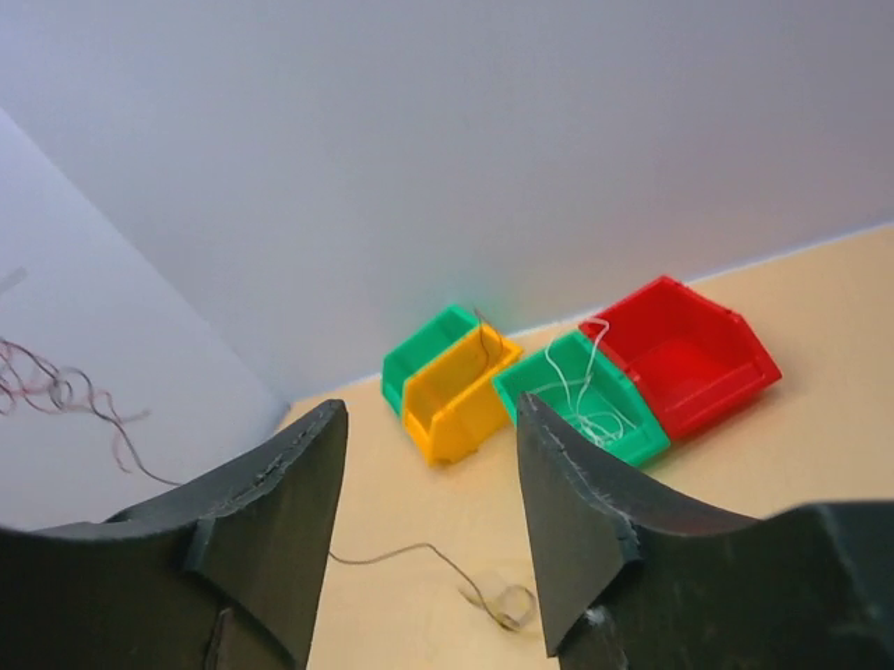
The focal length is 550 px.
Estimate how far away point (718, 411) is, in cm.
51.1
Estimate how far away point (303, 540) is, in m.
0.10
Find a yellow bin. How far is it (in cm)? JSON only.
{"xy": [454, 411], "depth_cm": 66.5}
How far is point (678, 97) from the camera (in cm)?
61.2
